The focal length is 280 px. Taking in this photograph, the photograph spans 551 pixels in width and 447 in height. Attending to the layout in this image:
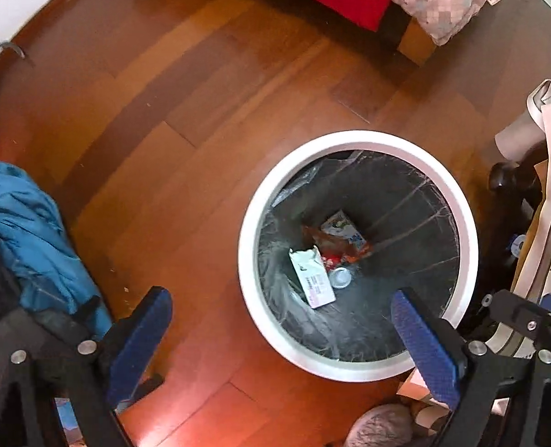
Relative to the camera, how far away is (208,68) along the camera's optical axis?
0.582 m

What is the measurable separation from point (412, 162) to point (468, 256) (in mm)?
117

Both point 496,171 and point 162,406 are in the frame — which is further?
point 496,171

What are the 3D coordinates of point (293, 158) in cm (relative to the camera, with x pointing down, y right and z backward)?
(-6.0, 1.6, -25.2)

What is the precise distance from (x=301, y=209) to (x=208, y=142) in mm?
287

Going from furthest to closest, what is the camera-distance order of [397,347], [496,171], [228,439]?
[496,171] → [228,439] → [397,347]

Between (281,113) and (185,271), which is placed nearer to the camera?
(185,271)

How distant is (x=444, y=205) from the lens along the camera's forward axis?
26.4cm

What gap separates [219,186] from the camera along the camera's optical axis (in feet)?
1.745

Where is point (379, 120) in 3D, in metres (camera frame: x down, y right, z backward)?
(-0.226, 0.230, -0.555)

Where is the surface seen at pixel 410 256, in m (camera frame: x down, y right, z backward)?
(0.048, 0.185, -0.351)

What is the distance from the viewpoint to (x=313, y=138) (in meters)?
0.548

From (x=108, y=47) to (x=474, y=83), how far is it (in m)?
1.098

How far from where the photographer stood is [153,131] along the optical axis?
55.5cm

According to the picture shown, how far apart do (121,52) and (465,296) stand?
929 millimetres

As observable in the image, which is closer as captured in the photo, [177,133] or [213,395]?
[213,395]

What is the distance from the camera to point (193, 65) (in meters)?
0.584

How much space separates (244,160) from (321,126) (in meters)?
0.176

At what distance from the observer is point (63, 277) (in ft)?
1.237

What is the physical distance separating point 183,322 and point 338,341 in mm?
320

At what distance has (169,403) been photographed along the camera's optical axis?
1.506 ft

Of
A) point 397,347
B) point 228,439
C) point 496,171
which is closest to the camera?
point 397,347

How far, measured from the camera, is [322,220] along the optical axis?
17.92 inches
